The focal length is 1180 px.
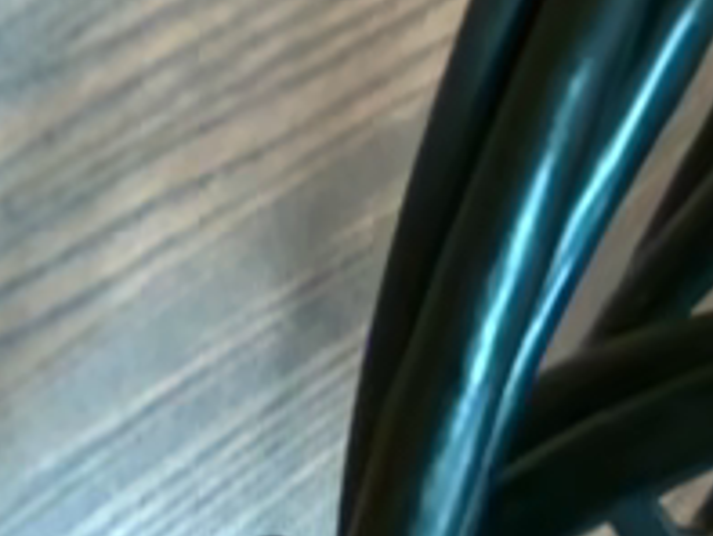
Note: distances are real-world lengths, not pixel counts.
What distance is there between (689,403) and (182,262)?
17.7cm

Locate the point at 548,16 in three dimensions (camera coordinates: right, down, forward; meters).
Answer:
(0.013, -0.018, 0.081)

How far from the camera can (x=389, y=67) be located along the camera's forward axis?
273mm

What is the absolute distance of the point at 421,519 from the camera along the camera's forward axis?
7.9cm

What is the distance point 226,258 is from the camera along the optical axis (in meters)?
0.260

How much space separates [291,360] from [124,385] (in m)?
0.039

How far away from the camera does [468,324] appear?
0.256ft

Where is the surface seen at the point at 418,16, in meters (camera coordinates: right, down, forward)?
(0.015, -0.060, 0.275)

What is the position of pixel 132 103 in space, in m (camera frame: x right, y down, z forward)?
(-0.047, -0.035, 0.245)

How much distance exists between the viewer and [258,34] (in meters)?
0.256

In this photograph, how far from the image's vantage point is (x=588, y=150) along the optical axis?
0.258ft

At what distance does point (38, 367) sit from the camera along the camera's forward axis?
0.798ft

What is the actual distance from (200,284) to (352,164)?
0.045 m

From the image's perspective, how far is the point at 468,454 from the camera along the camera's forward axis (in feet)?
0.259

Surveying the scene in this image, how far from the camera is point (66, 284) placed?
0.800 ft
